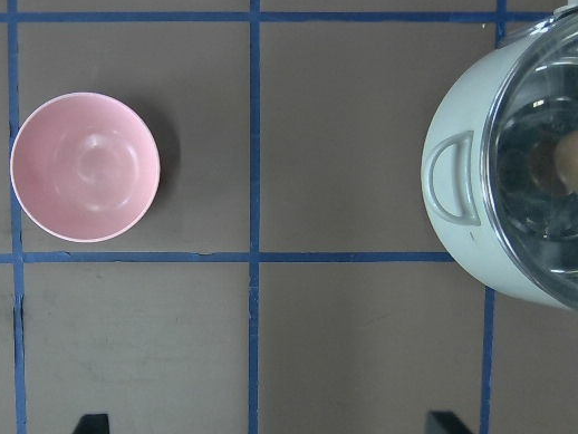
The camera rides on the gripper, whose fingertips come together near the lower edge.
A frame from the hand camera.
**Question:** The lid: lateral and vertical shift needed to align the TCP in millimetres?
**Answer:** 269 millimeters to the right, then 100 millimeters up.

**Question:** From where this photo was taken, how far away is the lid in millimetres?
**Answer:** 474 millimeters.

